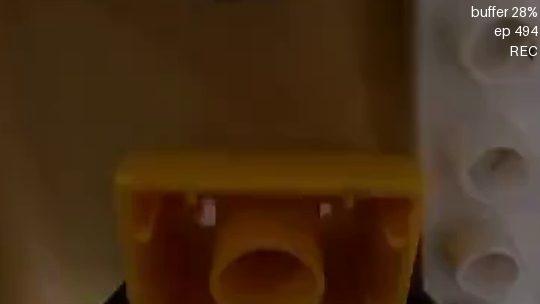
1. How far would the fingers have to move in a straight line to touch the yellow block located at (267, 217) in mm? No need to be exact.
34 millimeters
